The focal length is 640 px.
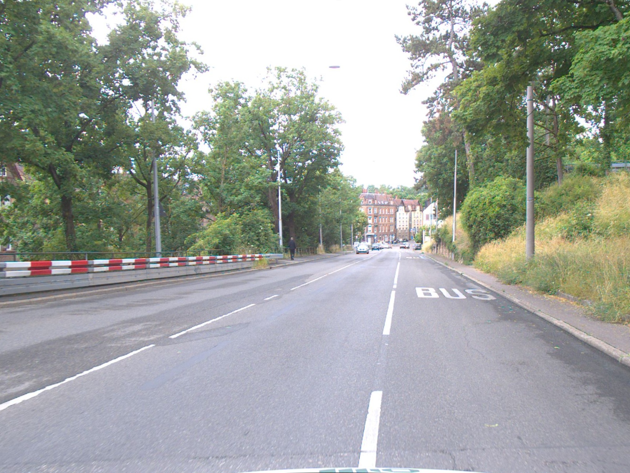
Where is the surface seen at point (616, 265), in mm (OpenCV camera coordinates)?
(6221, 566, 12929)

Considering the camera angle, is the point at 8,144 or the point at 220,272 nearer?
the point at 8,144

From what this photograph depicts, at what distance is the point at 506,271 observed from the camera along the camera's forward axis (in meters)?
24.2

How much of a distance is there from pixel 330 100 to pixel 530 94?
42387 mm

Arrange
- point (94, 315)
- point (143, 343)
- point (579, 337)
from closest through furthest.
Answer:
point (143, 343) → point (579, 337) → point (94, 315)

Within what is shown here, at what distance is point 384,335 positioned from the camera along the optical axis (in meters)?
10.4

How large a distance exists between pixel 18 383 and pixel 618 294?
10.8m

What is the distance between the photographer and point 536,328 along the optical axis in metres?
11.6

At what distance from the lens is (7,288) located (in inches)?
555

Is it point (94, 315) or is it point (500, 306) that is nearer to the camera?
point (94, 315)

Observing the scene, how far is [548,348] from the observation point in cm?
952

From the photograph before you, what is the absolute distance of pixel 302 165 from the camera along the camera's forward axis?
2507 inches

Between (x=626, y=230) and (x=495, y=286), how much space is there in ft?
40.3

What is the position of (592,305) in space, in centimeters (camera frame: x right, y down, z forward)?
(571, 135, 1292)

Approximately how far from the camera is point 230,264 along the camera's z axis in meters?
32.1

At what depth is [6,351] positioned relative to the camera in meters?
8.30

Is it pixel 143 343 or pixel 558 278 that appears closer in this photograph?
pixel 143 343

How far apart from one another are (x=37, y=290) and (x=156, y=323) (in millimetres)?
5446

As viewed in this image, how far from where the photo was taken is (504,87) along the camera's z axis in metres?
18.3

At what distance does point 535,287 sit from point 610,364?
10.1 m

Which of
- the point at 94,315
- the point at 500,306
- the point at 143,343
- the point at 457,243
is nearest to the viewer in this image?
the point at 143,343

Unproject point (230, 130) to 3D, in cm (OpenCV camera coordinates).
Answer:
(-635, -759, 4810)

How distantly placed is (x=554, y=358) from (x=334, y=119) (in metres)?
56.9
